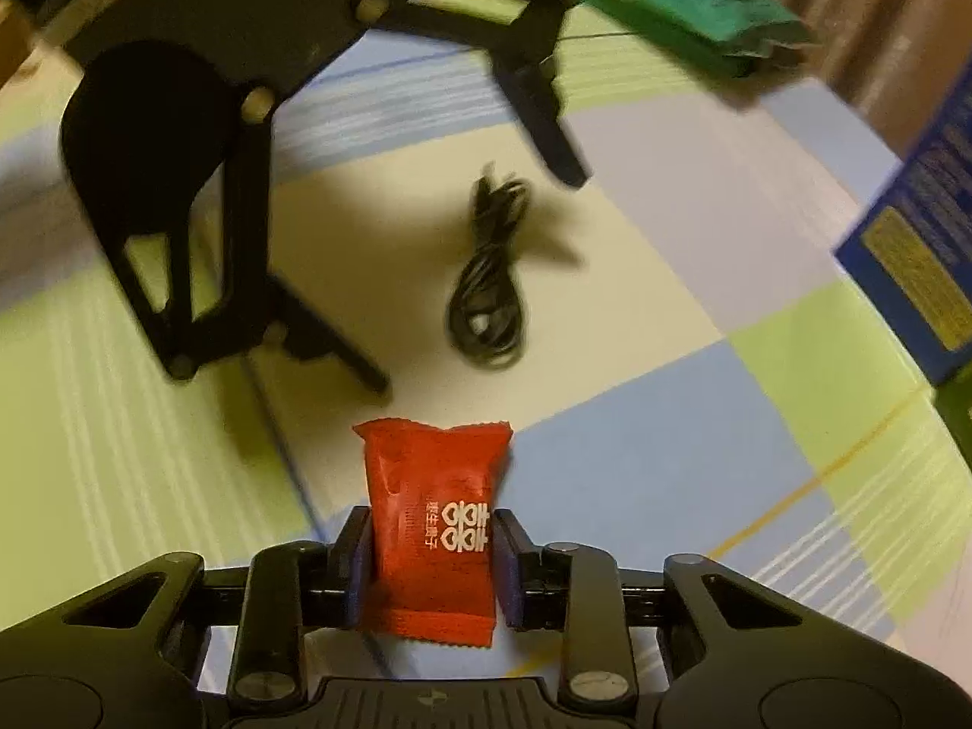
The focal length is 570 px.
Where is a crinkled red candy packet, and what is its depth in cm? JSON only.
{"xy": [433, 530], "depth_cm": 12.4}
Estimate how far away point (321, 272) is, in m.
0.186
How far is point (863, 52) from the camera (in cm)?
74.5
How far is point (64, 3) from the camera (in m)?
0.079
